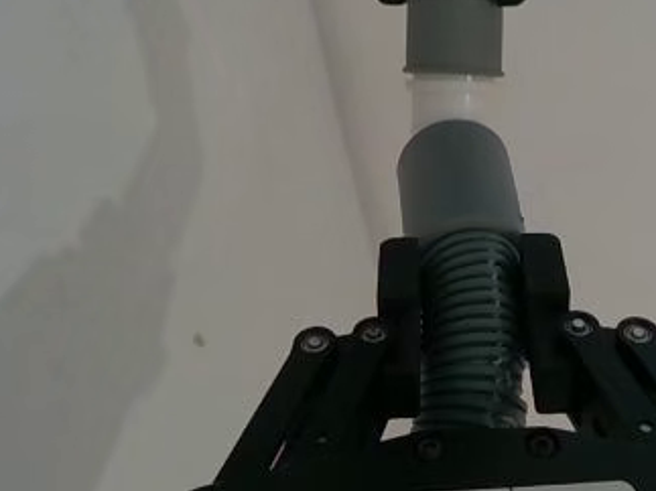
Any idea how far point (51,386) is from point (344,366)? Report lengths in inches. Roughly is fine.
4
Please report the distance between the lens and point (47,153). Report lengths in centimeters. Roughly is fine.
25
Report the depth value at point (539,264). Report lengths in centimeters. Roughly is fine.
16
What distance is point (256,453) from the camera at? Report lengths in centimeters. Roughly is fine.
13
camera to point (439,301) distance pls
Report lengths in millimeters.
160
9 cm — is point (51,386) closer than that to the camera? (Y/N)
N.
